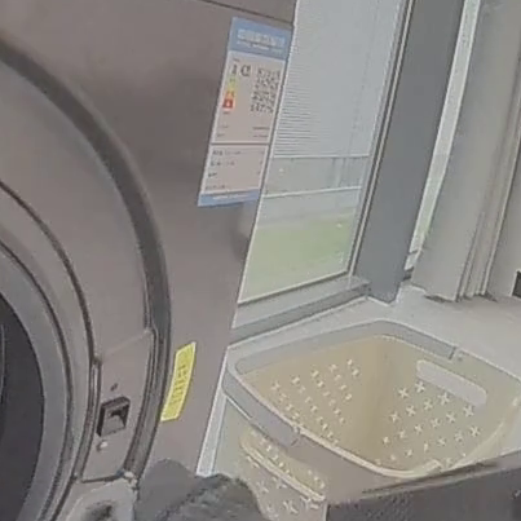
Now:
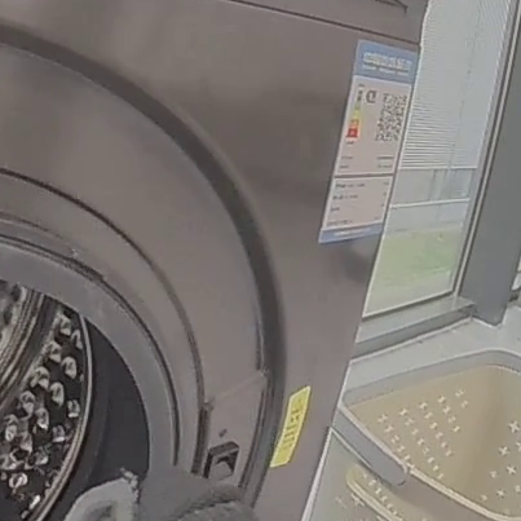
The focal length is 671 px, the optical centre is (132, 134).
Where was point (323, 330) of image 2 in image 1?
[206, 291]
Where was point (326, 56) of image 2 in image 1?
[203, 33]
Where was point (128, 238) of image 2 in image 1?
[17, 197]
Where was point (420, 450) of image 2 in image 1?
[314, 416]
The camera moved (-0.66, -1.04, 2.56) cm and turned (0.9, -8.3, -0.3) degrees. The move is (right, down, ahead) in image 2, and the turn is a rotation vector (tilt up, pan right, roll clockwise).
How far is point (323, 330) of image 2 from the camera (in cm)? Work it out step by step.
Same point in image 1: (206, 291)
Lens distortion: too large to triangulate
Depth ≈ 37.1 cm
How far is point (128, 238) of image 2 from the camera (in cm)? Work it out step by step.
Same point in image 1: (17, 197)
Lens distortion: small
Without the rotation = (17, 197) rotated by (-0.9, 8.3, 0.3) degrees = (115, 206)
Shift in y = 206 − 238 = -32 px
Pixels from centre = 206 − 134 = 72 px
Depth = (focal length × move down − pixels from centre × move ahead) / shift = (671 × (-1.04) − 72 × 2.56) / (-32) = (-697.84 − 184.32) / (-32) = -882.16 / (-32) = 27.6 cm
